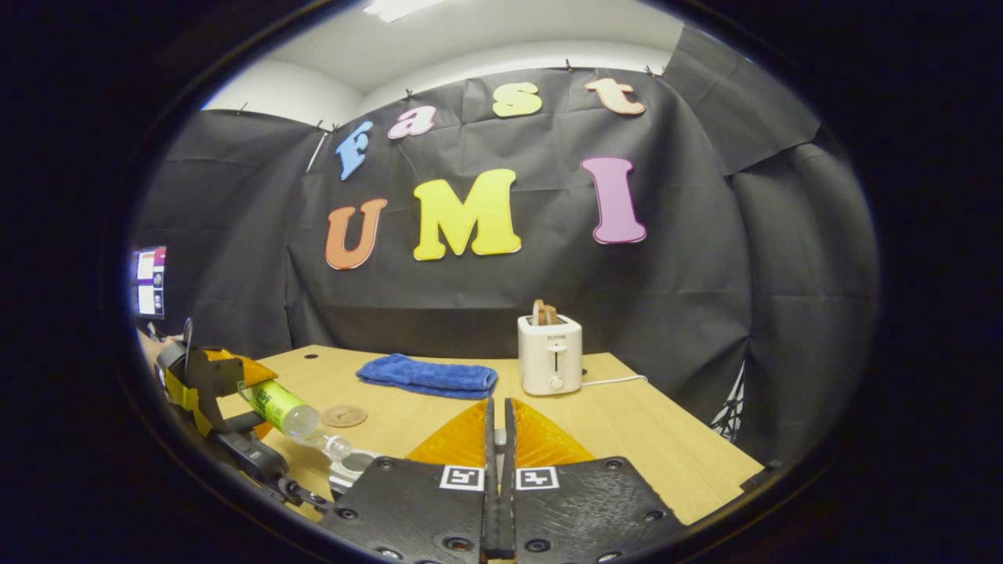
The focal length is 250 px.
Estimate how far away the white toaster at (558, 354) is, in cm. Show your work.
True span ≈ 12.9 cm
Edge pixels: (519, 356), (582, 353)
Span in the image = √((582 − 519)² + (356 − 353)²) = 63 px
Distance = focal length × true span / span in the image = 250 × 12.9 / 63 = 51.2 cm
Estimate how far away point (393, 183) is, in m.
0.855
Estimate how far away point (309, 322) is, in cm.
88.0
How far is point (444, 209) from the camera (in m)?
0.792
